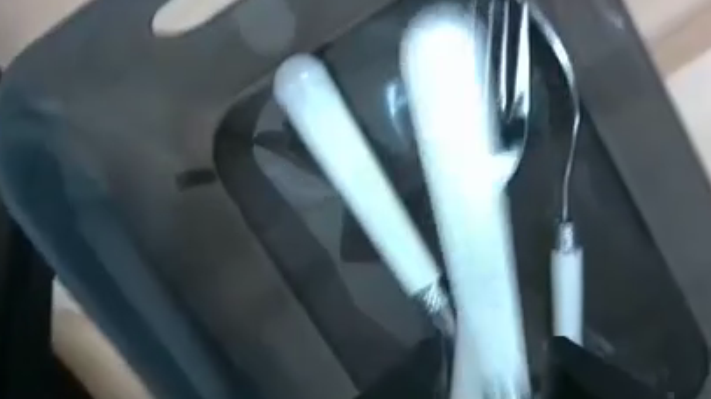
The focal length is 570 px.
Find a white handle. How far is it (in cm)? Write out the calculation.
Pixel: (305, 90)
Endpoints: (287, 59), (420, 291)
Size in the image = sqrt((420 - 287)**2 + (291 - 59)**2) = 267 px
Physical size ~ 8.8 cm
Depth = focal length * physical size / size in the image = 570 * 8.8 / 267 = 18.8 cm
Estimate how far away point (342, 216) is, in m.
0.200
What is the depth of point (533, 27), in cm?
18.5
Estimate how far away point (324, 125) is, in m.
0.184
